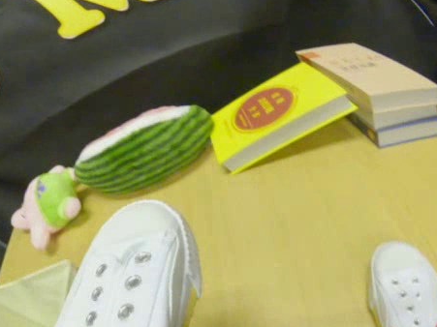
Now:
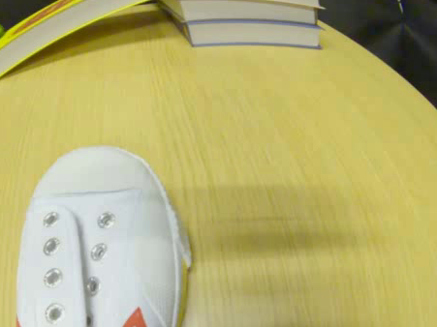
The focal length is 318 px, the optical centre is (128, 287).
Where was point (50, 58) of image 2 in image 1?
[283, 155]
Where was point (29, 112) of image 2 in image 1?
[306, 207]
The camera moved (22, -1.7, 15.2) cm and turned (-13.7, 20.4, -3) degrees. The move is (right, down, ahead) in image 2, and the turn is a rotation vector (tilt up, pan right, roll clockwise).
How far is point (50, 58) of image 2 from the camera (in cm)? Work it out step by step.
In image 1: (283, 155)
Lens distortion: too large to triangulate
Depth ≈ 30.3 cm
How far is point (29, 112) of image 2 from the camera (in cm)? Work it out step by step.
In image 1: (306, 207)
Lens distortion: too large to triangulate
Depth ≈ 26.6 cm
